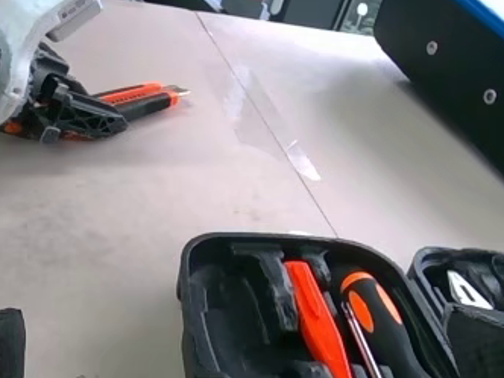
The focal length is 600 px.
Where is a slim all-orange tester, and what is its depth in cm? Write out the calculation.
Location: (311, 330)
Endpoints: (305, 346), (339, 332)
Size in pixels = √((339 − 305)² + (346 − 332)²) = 37 px
Real size ≈ 2.0 cm
Distance from the camera = focal length × real size ÷ size in pixels = 600 × 2.0 ÷ 37 = 32.4 cm
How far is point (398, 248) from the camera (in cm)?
41.5
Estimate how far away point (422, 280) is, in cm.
35.2
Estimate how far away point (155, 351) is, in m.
0.30
